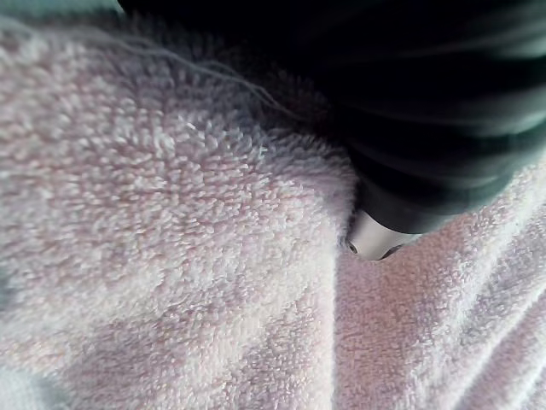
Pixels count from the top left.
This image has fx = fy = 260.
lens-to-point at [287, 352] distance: 90 mm
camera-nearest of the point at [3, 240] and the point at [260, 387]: The point at [3, 240]
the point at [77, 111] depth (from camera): 66 mm
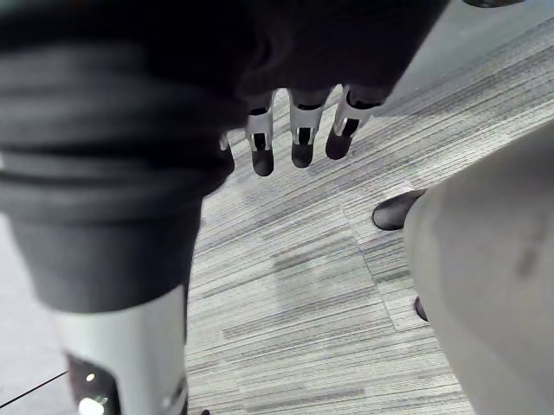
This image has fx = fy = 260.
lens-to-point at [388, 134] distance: 527 mm
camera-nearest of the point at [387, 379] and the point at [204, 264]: The point at [387, 379]
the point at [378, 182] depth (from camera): 539 mm
